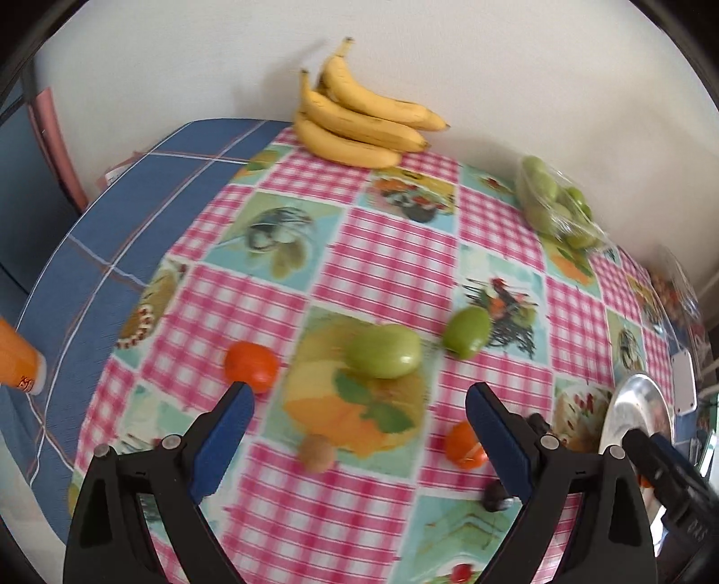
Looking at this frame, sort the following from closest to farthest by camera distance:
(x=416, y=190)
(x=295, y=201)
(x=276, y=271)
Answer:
(x=276, y=271) → (x=295, y=201) → (x=416, y=190)

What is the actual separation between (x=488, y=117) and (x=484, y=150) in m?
0.061

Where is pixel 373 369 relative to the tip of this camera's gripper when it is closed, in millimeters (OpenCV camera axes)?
(11, 7, 56)

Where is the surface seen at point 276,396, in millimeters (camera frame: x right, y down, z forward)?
(-61, 66, 193)

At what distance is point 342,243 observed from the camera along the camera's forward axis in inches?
10.62

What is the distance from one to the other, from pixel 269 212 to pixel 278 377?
0.183 metres

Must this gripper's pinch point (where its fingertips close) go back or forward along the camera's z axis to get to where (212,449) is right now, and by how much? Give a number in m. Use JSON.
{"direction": "back", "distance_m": 0.061}

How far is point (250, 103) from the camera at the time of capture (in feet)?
1.282

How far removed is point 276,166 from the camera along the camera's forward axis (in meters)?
0.330

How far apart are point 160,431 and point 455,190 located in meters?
0.435

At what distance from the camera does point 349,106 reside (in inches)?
11.65

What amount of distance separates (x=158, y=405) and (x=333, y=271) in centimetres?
19.8

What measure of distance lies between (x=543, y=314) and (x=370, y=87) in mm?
401

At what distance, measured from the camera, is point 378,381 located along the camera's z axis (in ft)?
0.681

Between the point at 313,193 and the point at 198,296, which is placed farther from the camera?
the point at 313,193

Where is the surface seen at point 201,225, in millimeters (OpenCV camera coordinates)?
(-178, -95, 267)

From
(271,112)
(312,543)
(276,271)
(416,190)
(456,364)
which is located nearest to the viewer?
(312,543)

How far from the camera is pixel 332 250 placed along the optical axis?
264 millimetres

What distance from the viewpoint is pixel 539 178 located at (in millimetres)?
286

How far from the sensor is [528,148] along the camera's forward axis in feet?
1.070

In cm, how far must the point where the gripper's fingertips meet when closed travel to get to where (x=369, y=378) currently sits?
8.0

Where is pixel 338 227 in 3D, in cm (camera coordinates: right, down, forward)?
(-2.0, -8.4, 27.9)

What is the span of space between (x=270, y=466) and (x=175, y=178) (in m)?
0.401

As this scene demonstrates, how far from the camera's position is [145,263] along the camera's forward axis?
0.774ft

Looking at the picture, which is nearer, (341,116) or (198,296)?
(198,296)

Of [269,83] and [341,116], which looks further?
[269,83]

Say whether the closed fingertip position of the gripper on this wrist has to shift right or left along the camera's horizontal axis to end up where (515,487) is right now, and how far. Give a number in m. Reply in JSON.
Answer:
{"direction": "right", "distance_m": 0.049}
